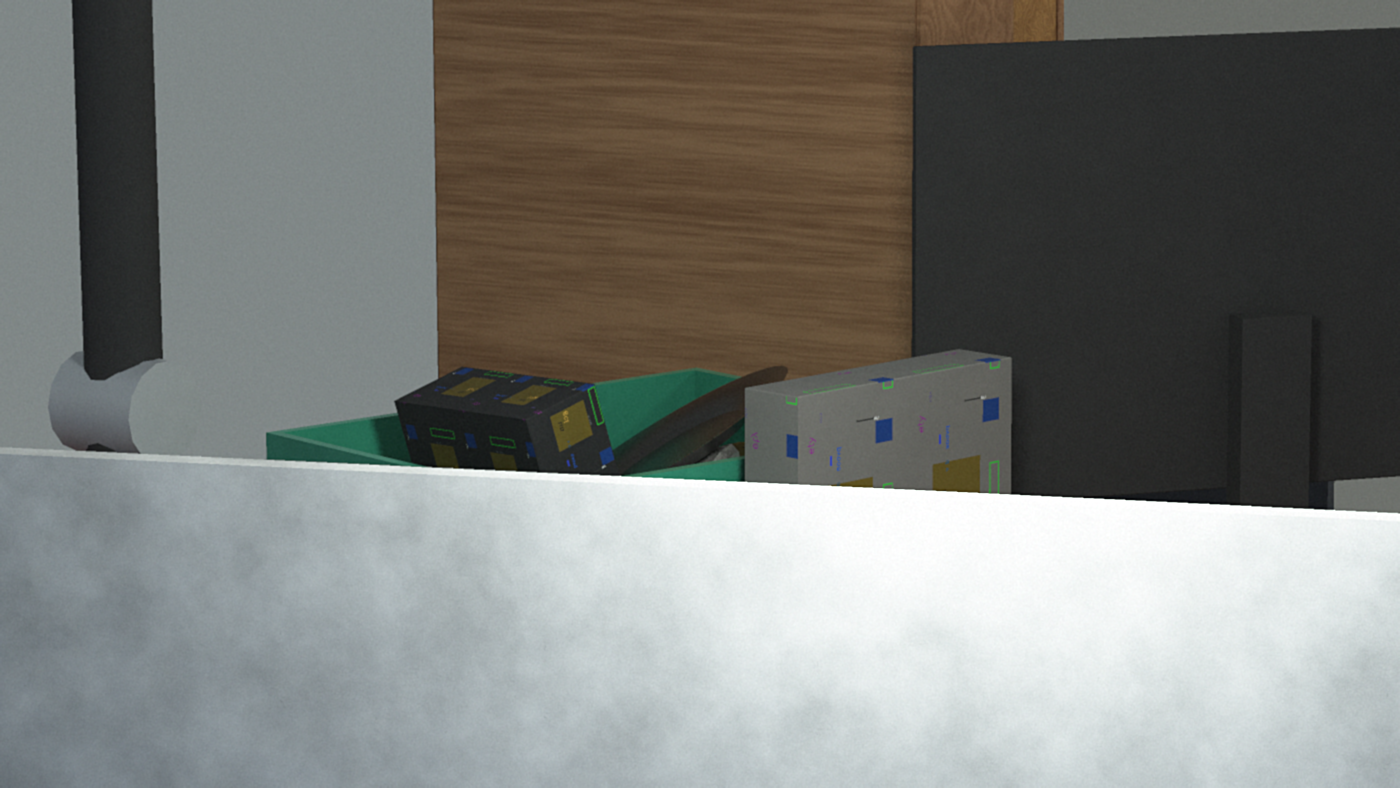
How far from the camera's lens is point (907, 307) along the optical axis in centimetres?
381.3

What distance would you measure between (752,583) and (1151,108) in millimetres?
789

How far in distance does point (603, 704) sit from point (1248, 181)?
86.9cm

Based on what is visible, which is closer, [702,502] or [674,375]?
[702,502]

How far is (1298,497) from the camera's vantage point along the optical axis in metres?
3.627

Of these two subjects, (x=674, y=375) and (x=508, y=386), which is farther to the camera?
(x=674, y=375)

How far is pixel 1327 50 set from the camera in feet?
11.819

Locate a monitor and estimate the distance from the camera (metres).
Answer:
(1169,254), 3.593 metres

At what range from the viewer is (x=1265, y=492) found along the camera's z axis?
142.47 inches

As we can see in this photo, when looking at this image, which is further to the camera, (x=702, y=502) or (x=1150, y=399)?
(x=1150, y=399)

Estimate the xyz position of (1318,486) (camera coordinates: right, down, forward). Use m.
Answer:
(0.605, 0.090, 4.791)

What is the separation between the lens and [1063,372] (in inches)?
141.08

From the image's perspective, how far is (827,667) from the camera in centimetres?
290.9

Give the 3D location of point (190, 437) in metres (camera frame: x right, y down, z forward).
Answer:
(-0.387, 0.033, 3.725)

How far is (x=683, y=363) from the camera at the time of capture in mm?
3914

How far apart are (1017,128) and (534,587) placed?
74.5 centimetres

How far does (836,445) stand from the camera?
333.1 centimetres

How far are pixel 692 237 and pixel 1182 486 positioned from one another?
1.604ft
